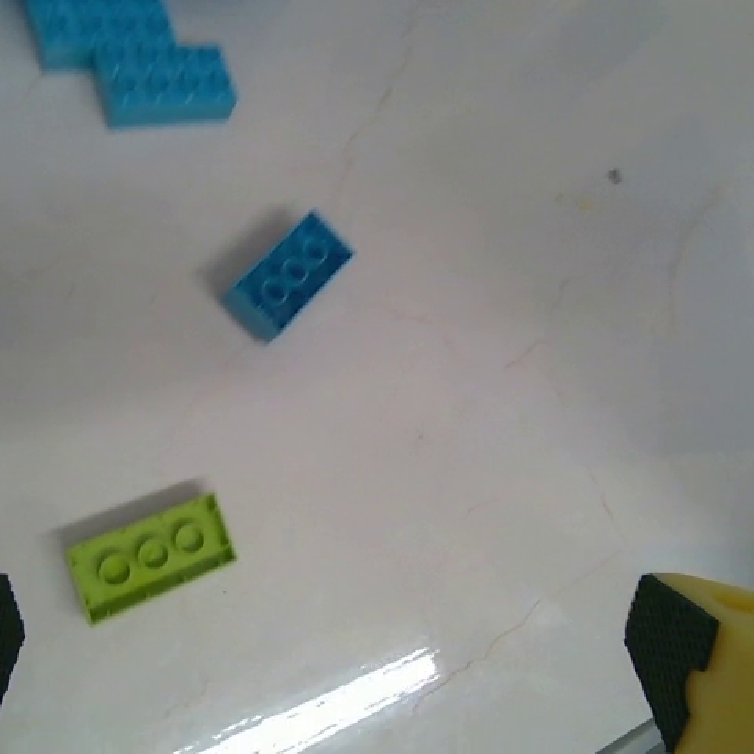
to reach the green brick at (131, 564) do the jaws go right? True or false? False.
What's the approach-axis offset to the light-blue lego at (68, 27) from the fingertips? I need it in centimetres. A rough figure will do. Approximately 25 cm.
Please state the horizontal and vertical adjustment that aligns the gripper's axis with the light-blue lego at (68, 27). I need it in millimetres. Left: 113 mm, then up: 94 mm.
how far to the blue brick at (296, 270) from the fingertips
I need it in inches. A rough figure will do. Approximately 9 in.
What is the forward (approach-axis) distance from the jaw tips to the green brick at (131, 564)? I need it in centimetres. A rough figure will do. Approximately 12 cm.
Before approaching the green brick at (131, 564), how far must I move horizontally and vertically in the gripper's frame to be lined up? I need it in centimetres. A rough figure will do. Left: 7 cm, then down: 10 cm.
